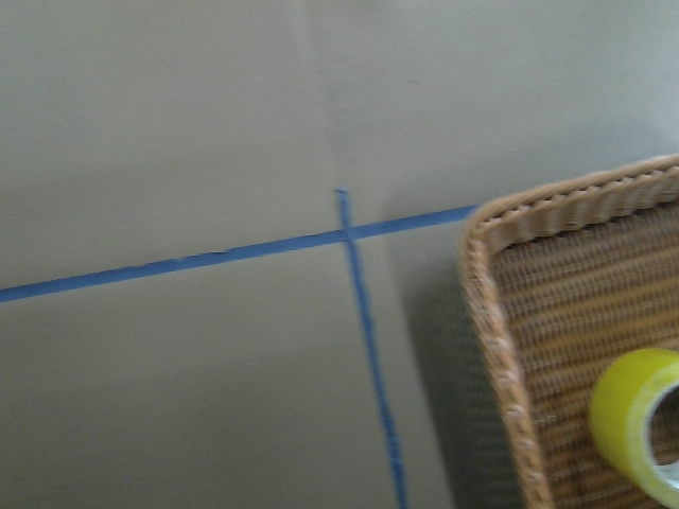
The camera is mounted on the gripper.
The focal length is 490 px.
Q1. what depth is the point at 585,339 at
(a) 0.236 m
(b) 0.386 m
A1. b

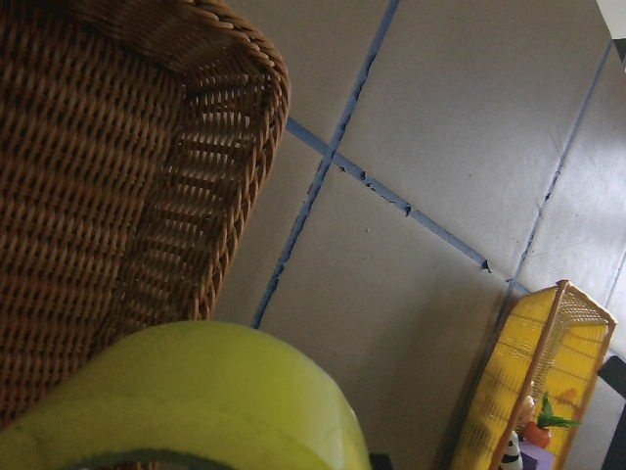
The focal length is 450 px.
Q2. what depth is the point at 96,150 at
(a) 0.273 m
(b) 0.176 m
A2. a

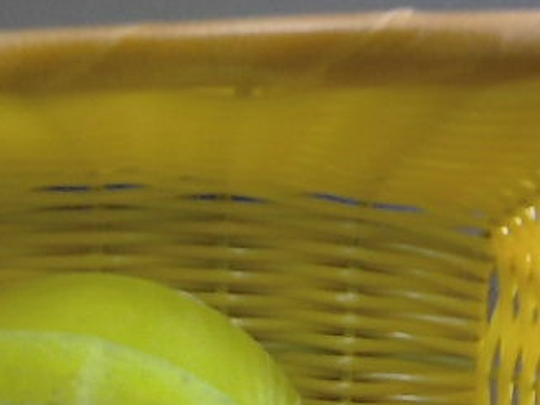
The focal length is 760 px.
Q3. what depth is the point at 52,280 at
(a) 0.332 m
(b) 0.094 m
(c) 0.143 m
(d) 0.218 m
A3. c

